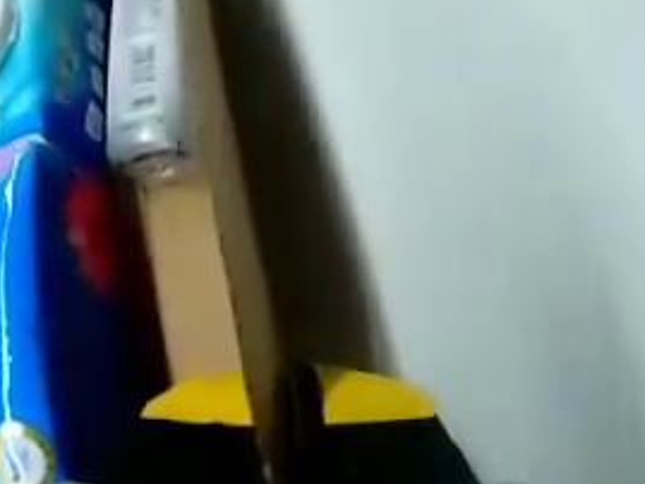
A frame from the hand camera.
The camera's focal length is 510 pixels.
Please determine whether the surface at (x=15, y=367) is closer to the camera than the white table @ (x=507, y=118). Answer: Yep.
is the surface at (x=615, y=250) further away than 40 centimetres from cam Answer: Nope.
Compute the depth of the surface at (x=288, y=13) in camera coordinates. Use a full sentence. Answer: The distance from the camera to the surface at (x=288, y=13) comes out to 19.5 centimetres.
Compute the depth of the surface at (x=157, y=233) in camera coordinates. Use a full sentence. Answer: The camera is separated from the surface at (x=157, y=233) by 16.6 centimetres.
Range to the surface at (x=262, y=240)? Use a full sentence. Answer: As far as I can tell, the surface at (x=262, y=240) is 17.0 centimetres from the camera.
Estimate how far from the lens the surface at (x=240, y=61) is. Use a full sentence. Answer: The range from the camera to the surface at (x=240, y=61) is 19.0 centimetres.
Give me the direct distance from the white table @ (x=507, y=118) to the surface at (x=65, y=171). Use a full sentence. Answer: Between the white table @ (x=507, y=118) and the surface at (x=65, y=171), the distance is 15.4 centimetres.
